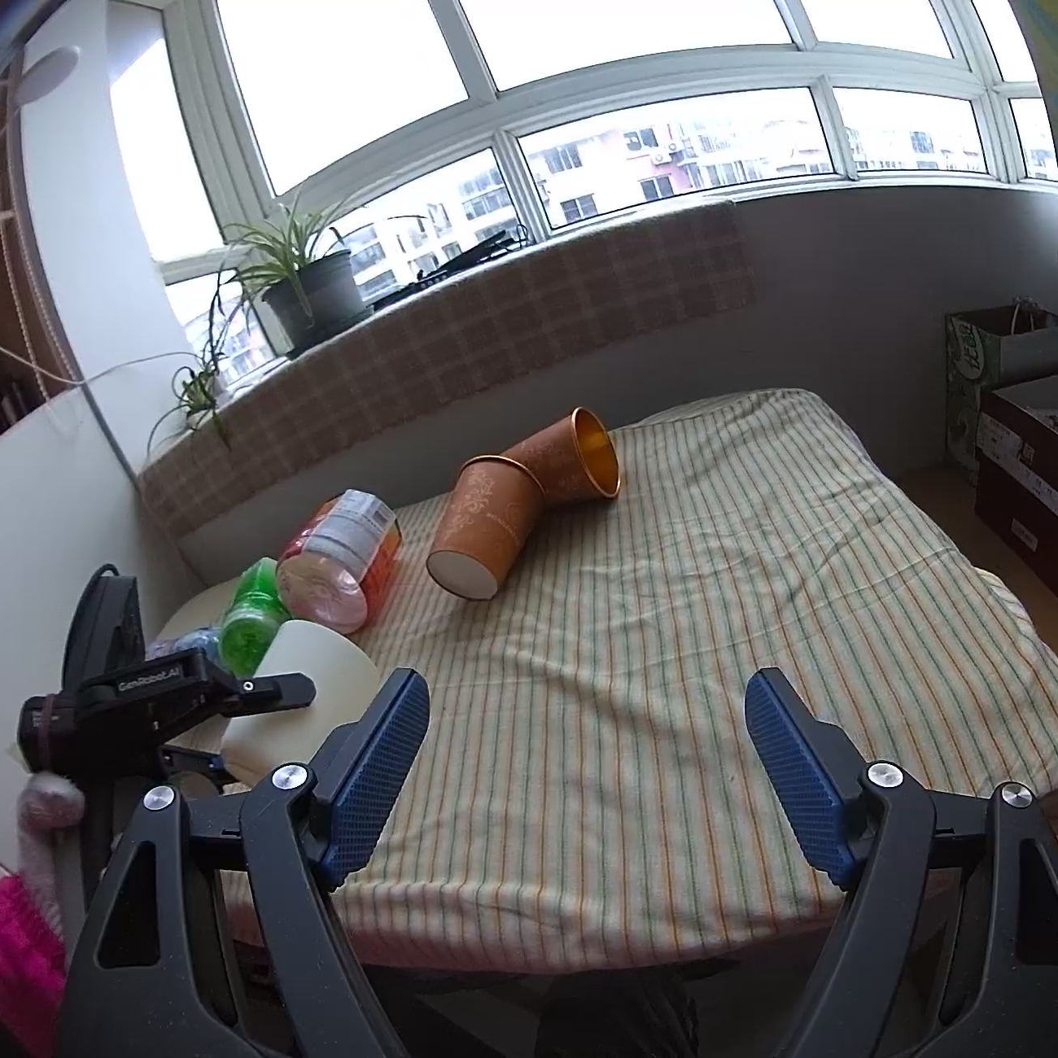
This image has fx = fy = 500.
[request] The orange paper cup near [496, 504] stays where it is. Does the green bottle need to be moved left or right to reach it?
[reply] right
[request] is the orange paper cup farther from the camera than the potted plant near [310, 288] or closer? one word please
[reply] closer
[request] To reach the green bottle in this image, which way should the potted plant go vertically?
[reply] down
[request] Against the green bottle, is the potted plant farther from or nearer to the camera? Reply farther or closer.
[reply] farther
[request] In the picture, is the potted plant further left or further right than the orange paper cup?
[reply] left
